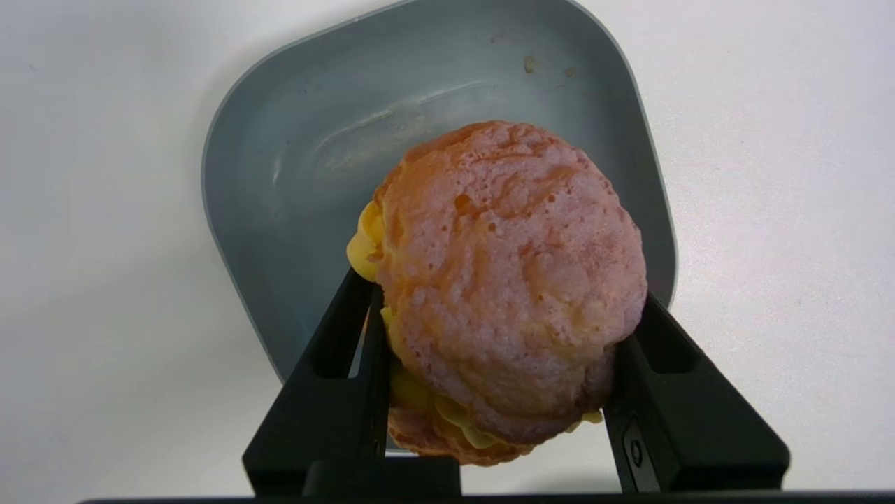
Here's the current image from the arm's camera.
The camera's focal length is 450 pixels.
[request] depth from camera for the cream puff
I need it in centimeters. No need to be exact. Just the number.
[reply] 9
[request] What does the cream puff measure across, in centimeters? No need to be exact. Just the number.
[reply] 6
